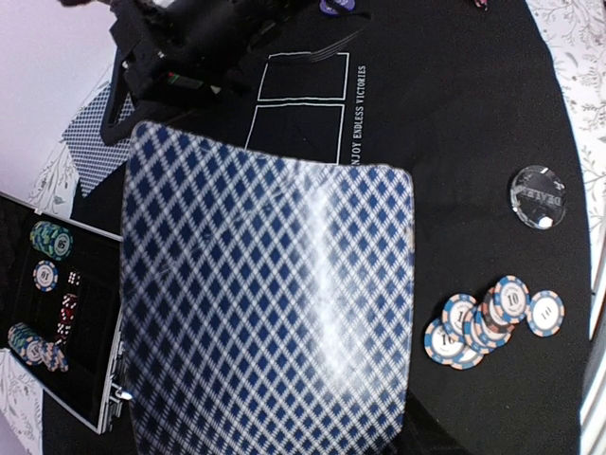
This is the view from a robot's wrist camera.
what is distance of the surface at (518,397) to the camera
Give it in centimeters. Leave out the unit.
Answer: 20
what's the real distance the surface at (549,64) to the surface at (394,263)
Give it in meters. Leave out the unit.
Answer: 0.40
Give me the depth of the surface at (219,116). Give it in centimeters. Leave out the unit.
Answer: 34
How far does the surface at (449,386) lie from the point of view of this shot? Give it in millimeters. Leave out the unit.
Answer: 219
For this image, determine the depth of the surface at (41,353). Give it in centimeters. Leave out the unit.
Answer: 28
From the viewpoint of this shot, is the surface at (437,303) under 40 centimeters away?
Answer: Yes
